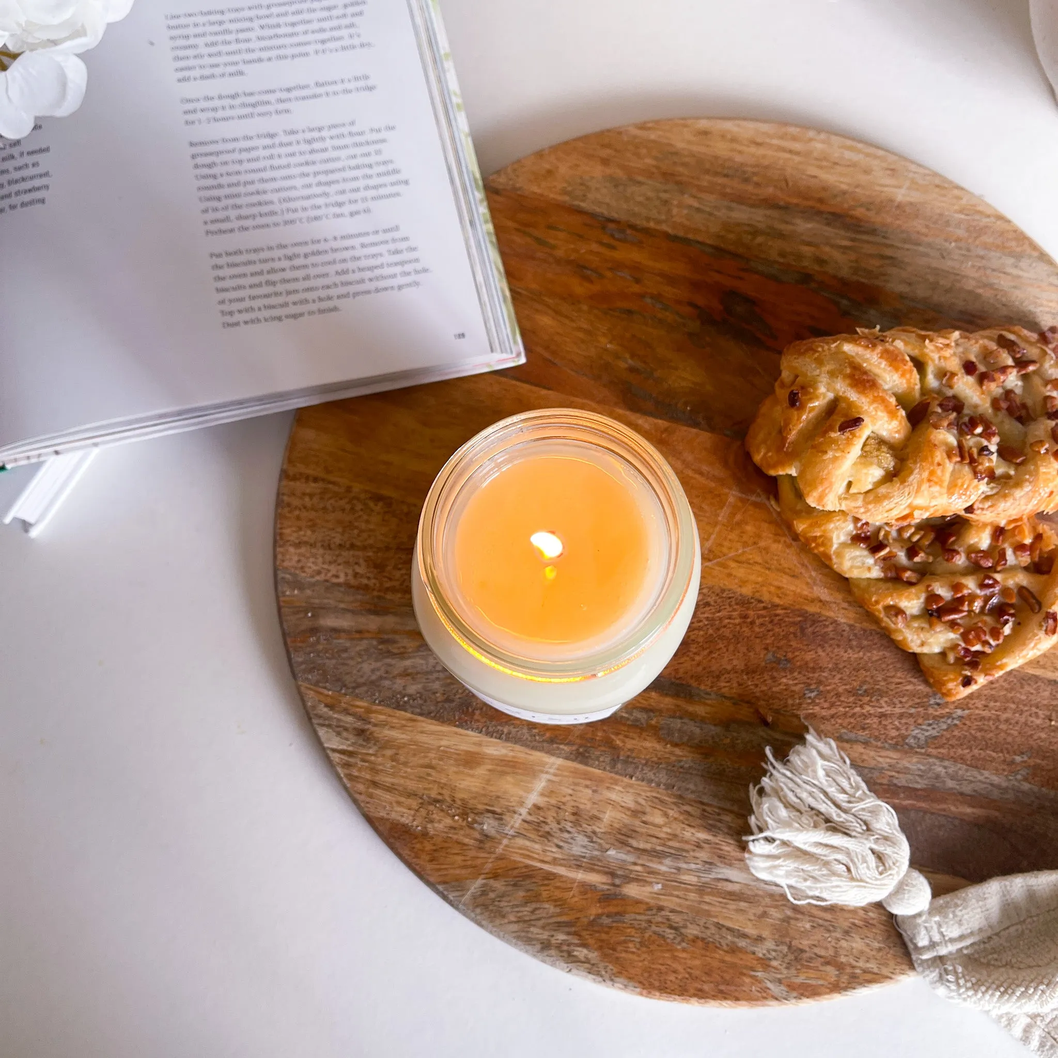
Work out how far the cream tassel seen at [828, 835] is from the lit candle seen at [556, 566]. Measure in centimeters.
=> 11.6 centimeters.
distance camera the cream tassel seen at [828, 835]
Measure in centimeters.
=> 38.9 centimeters.
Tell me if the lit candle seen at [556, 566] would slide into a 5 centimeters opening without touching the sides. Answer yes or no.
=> No.
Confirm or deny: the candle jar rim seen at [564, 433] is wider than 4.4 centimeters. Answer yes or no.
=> Yes.
